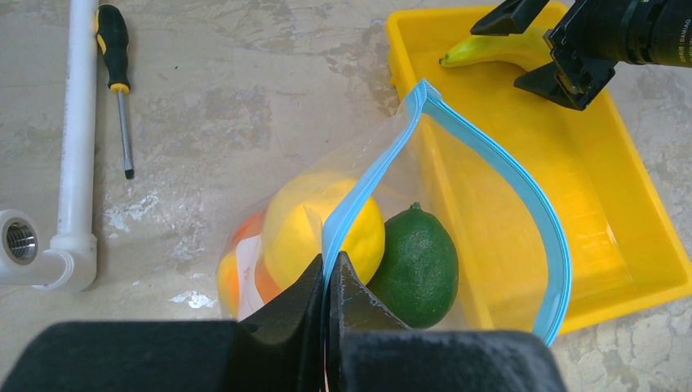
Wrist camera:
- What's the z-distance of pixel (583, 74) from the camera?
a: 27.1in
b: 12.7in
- b
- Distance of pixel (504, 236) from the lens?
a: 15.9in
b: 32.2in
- a
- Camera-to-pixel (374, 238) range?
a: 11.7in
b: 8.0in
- b
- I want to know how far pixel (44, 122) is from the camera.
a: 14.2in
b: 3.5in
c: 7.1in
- a
